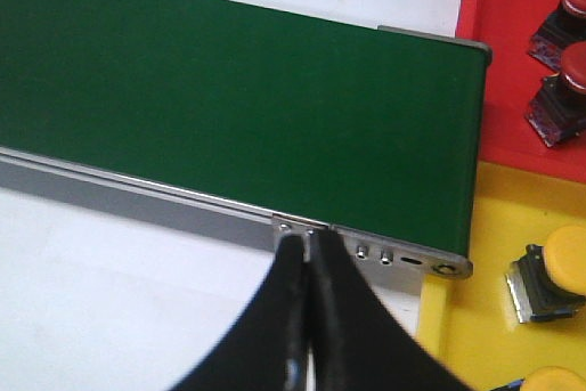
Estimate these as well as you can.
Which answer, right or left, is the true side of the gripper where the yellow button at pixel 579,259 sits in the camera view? Right.
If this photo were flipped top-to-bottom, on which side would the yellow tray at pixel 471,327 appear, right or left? Right.
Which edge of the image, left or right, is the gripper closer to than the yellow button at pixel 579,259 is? Left.
